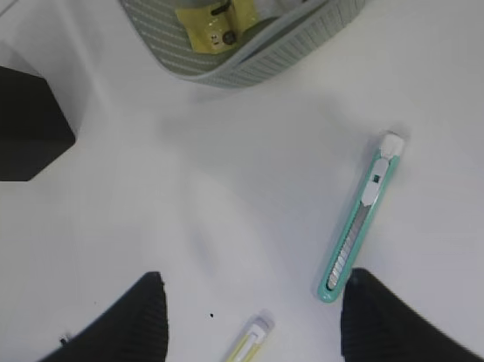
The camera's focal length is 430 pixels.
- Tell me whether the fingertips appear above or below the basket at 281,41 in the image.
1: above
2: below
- 2
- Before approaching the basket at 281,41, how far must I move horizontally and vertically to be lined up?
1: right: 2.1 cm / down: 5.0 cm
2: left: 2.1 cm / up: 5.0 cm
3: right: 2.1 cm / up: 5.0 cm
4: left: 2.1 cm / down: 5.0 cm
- 3
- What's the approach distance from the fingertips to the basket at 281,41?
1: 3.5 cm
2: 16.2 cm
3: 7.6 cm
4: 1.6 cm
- 2
